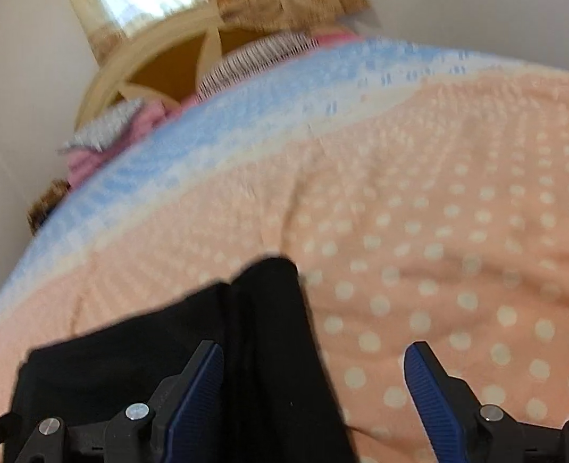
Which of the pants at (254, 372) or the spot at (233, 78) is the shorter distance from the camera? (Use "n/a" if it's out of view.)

pants at (254, 372)

